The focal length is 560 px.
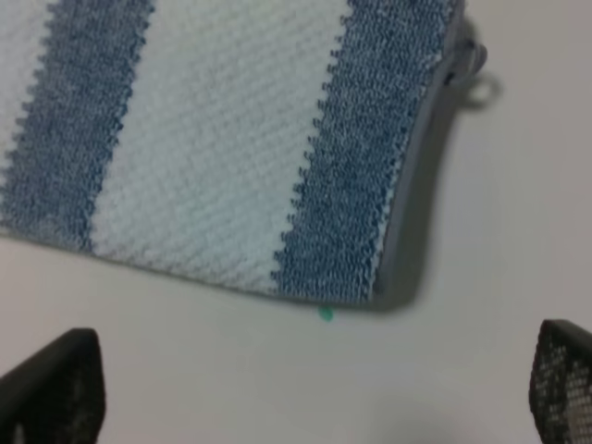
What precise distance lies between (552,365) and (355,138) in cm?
18.1

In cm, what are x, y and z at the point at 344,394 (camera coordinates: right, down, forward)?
(2.4, 8.9, 29.1)

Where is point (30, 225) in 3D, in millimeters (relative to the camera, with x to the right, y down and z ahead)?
(-133, 1, 283)

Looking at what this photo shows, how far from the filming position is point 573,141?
292 millimetres

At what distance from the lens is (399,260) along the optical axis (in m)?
0.292

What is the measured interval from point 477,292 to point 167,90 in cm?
18.6

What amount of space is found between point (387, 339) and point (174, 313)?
112 millimetres

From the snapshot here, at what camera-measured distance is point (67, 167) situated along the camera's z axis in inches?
10.86

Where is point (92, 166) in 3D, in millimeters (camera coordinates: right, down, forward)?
(-100, -27, 276)

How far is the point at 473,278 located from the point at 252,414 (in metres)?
0.134

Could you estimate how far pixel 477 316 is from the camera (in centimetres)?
28.9

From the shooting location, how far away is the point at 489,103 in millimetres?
295

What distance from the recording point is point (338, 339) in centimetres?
29.3

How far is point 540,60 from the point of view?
295 mm

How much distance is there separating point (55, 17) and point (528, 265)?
0.878ft

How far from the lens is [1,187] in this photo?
28.0cm

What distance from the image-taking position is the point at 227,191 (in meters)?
0.274

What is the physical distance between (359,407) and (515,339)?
0.086 meters
